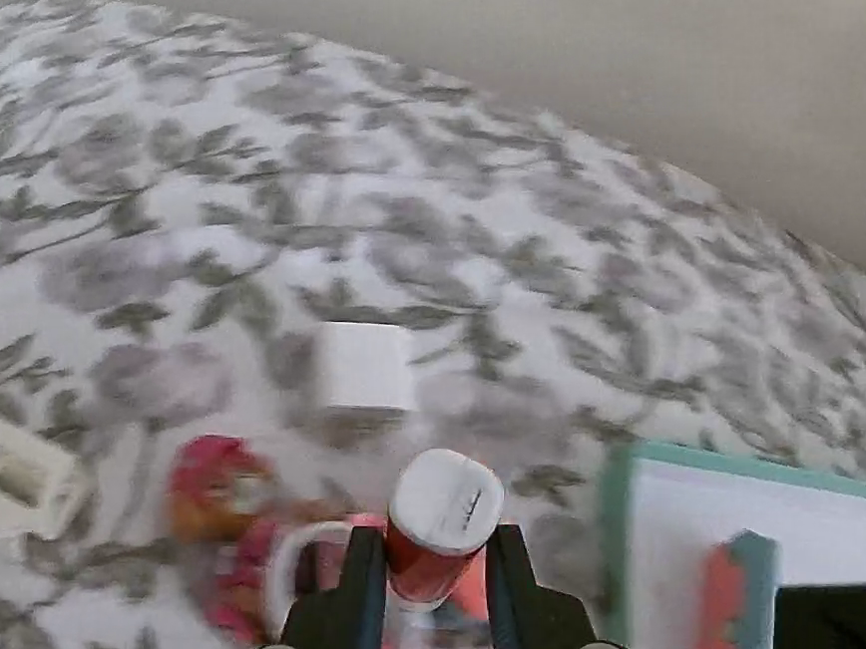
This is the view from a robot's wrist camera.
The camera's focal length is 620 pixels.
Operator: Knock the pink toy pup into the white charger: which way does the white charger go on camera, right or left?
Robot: Right.
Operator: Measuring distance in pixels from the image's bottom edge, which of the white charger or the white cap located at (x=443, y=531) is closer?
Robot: The white cap.
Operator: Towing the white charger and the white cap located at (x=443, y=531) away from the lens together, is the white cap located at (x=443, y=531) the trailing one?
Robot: Yes.
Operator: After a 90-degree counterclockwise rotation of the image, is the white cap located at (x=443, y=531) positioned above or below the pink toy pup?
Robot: Above.
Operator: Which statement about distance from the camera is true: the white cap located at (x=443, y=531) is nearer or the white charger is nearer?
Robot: The white cap is nearer.
